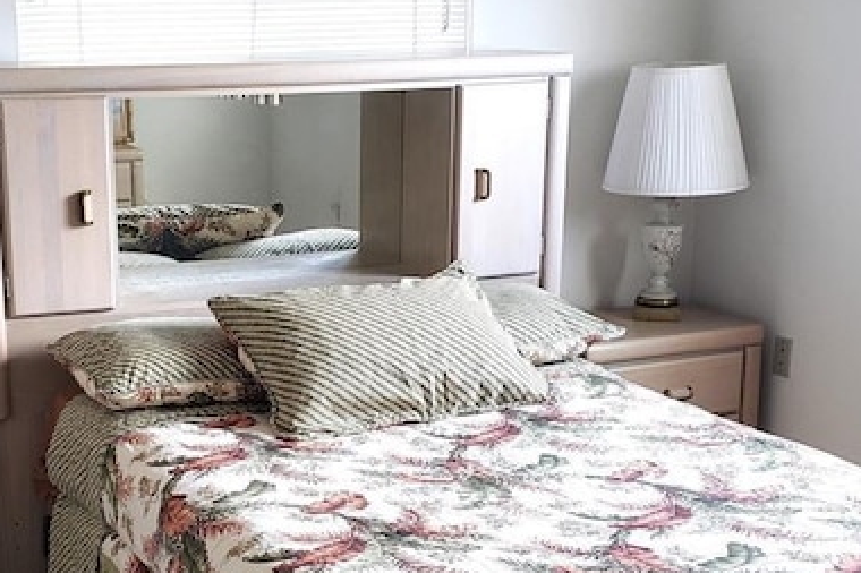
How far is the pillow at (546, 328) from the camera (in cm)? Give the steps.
Endpoints: (485, 282), (607, 341)
Physical span ≈ 32.4 cm
Span in pixels = √((607 - 485)² + (341 - 282)²) = 136 px
Focal length ≈ 1370 px
Depth = focal length · physical span / span in pixels = 1370 · 32.4 / 136 = 326.4 cm
